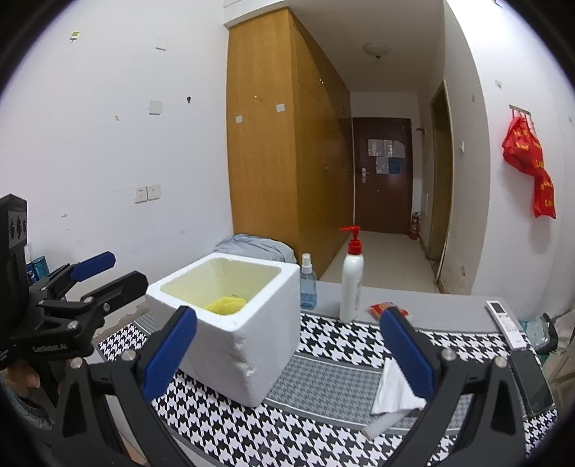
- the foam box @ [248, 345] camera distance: 8.5 in.
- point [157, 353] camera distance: 2.7 in.
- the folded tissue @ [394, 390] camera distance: 9.6 in.
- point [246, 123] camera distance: 58.3 in.
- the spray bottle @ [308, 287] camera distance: 19.3 in.
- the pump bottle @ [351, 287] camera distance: 16.0 in.
